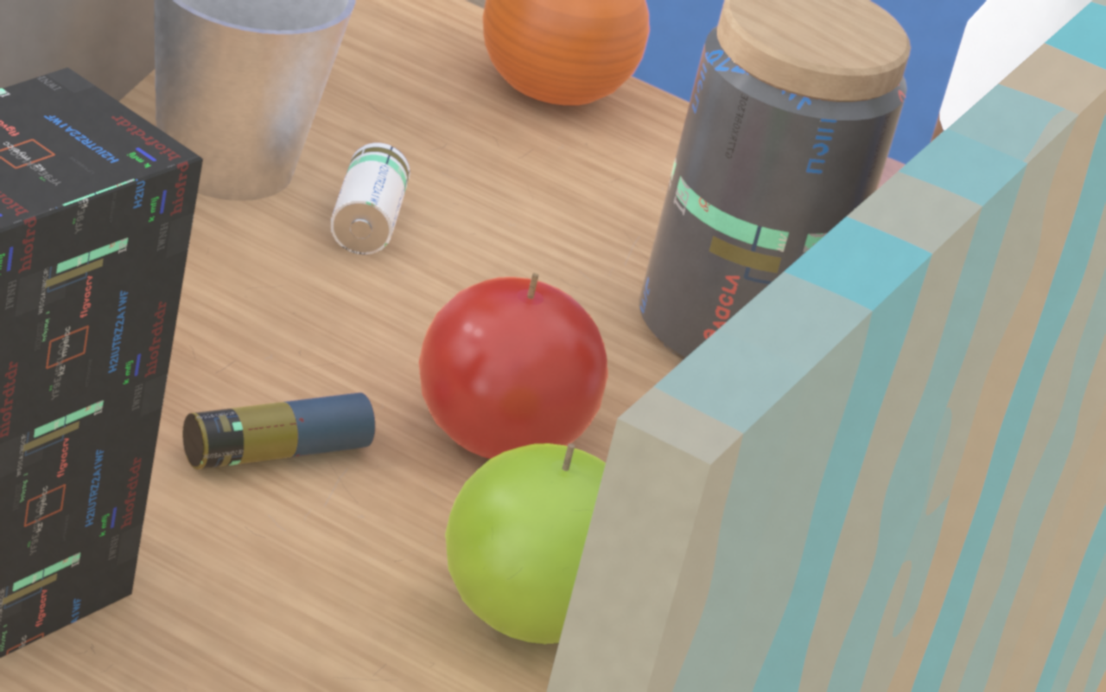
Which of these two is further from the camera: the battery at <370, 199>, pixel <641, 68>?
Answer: My answer is pixel <641, 68>.
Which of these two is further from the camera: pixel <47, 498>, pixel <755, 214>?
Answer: My answer is pixel <755, 214>.
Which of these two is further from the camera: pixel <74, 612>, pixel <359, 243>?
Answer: My answer is pixel <359, 243>.
